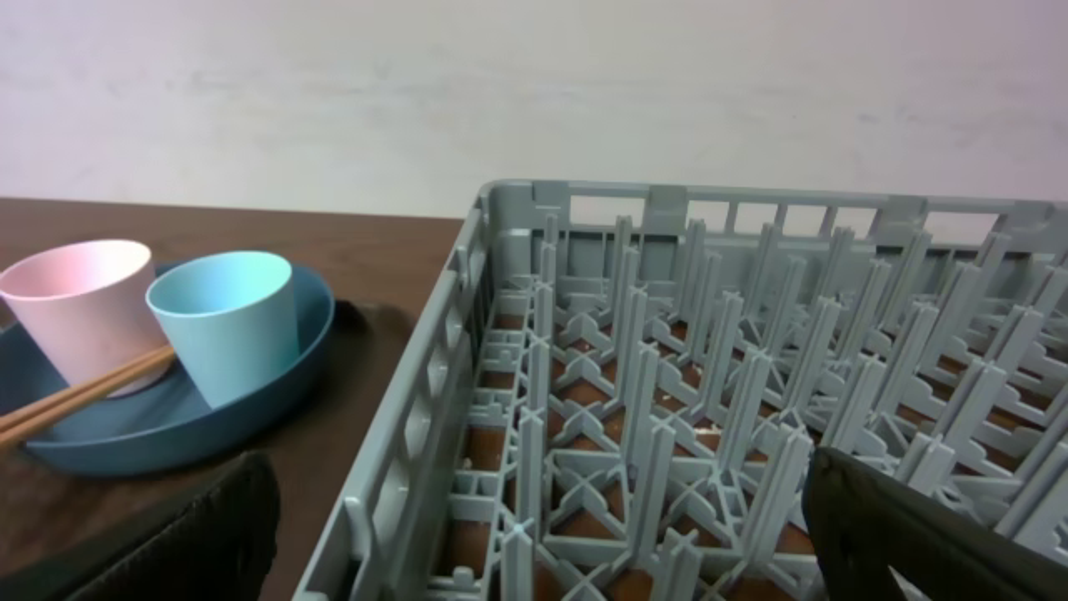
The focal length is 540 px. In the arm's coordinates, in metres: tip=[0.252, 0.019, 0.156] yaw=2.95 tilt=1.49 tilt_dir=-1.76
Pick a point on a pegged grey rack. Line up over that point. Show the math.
Pegged grey rack: at (825, 339)
Where the gripper would land: below the image
Offset right in the image ≈ 0.176 m
Offset up in the image ≈ 0.206 m
Image right, in the arm's axes = (cos(yaw), sin(yaw)) = (cos(2.95), sin(2.95)) = (-0.982, 0.190)
Image up, in the arm's axes = (-sin(yaw), cos(yaw)) = (-0.190, -0.982)
Move = offset right × image right + offset up × image up = 0.176 × (-0.982, 0.190) + 0.206 × (-0.190, -0.982) = (-0.212, -0.169) m
Goal = tip + move = (0.252, 0.019) + (-0.212, -0.169) = (0.040, -0.150) m
Distance to move = √((-0.212)² + (-0.169)²) = 0.271 m
Lined up to begin with (within 0.02 m)? 0.271 ≥ 0.02, so no
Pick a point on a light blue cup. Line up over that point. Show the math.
Light blue cup: at (224, 348)
Where the gripper would land: below the image
Offset right in the image ≈ -0.167 m
Offset up in the image ≈ 0.174 m
Image right, in the arm's axes = (cos(yaw), sin(yaw)) = (cos(2.95), sin(2.95)) = (-0.982, 0.190)
Image up, in the arm's axes = (-sin(yaw), cos(yaw)) = (-0.190, -0.982)
Move = offset right × image right + offset up × image up = -0.167 × (-0.982, 0.190) + 0.174 × (-0.190, -0.982) = (0.131, -0.203) m
Goal = tip + move = (0.252, 0.019) + (0.131, -0.203) = (0.383, -0.184) m
Distance to move = √(0.131² + (-0.203)²) = 0.242 m
Lined up to begin with (within 0.02 m)? 0.242 ≥ 0.02, so no
